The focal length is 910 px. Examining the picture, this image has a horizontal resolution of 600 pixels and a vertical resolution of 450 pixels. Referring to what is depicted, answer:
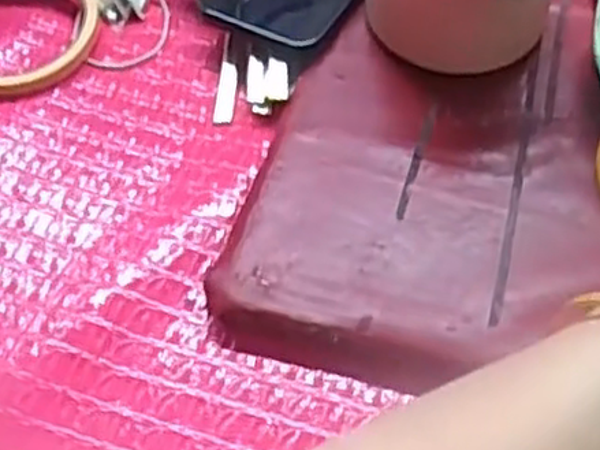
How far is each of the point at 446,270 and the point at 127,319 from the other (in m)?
0.14

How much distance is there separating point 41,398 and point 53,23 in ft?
0.78

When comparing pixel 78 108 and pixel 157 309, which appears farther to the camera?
pixel 78 108

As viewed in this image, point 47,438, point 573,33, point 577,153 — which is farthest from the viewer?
point 573,33

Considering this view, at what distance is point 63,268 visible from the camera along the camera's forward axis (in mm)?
424

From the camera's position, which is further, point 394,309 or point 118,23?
point 118,23

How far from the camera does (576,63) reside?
47.1cm

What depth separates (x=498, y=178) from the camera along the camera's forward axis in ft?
1.41

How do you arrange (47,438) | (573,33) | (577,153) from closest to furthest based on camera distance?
(47,438) < (577,153) < (573,33)

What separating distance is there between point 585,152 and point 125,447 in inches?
9.87

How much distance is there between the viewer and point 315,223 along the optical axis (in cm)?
41.3

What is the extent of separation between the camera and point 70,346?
39.6cm

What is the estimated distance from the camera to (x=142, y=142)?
18.57 inches

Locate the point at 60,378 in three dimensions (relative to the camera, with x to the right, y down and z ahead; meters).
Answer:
(-0.100, 0.064, 0.388)

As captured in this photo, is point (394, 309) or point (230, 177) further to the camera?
point (230, 177)

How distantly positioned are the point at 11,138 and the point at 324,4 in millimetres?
178

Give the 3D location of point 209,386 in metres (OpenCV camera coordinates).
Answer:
(-0.038, 0.068, 0.390)

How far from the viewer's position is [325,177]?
1.406 feet

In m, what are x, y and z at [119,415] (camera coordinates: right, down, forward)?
(-0.074, 0.078, 0.382)

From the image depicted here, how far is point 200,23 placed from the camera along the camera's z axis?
0.52m

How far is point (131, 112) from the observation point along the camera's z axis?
486mm

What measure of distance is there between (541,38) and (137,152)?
0.22 m
